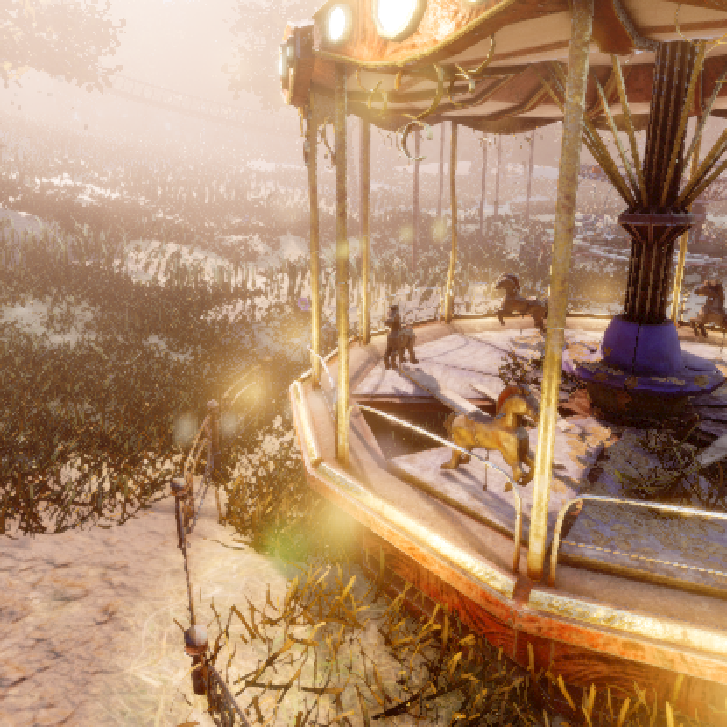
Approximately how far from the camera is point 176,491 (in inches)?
219

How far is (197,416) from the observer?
9.20 meters

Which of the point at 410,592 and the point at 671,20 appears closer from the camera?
the point at 671,20

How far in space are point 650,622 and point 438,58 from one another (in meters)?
3.44

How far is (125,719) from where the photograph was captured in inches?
141

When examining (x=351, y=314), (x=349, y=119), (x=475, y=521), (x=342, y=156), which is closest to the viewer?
(x=342, y=156)

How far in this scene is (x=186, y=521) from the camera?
591 cm

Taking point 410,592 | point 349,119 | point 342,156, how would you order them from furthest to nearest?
point 349,119, point 410,592, point 342,156

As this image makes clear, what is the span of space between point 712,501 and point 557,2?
3952mm

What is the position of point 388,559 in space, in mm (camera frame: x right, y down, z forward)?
(198, 1710, 5147)

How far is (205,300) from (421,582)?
10131mm

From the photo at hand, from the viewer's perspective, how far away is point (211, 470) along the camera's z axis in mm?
7316

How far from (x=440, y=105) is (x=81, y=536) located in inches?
251

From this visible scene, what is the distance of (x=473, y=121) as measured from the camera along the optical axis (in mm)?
9040

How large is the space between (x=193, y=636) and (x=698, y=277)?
2495 cm

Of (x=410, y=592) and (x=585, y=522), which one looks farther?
(x=410, y=592)

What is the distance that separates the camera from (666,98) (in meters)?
5.64

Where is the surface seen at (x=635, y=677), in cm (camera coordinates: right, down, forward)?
(174, 201, 394)

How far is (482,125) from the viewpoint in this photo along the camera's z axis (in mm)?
9084

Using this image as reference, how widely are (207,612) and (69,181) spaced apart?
3503 centimetres

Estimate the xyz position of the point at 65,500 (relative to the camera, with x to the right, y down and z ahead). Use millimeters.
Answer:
(-3261, 1472, 6079)

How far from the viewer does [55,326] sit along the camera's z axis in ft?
38.8

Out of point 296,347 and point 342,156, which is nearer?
point 342,156
